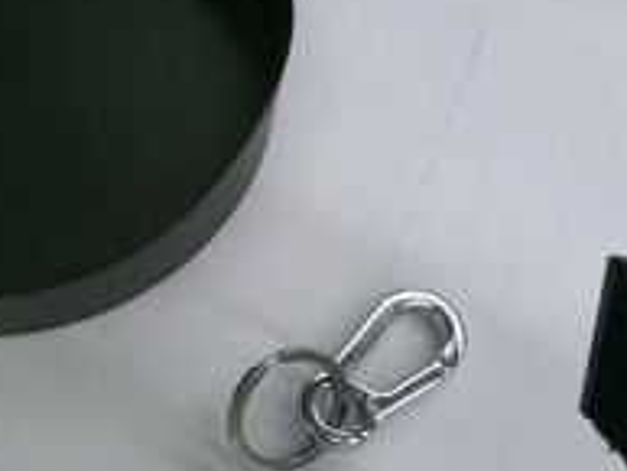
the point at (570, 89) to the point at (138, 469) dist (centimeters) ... 16
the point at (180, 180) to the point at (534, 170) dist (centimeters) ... 10
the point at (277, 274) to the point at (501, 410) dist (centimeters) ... 6
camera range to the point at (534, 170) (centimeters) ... 21
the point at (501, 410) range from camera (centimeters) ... 18
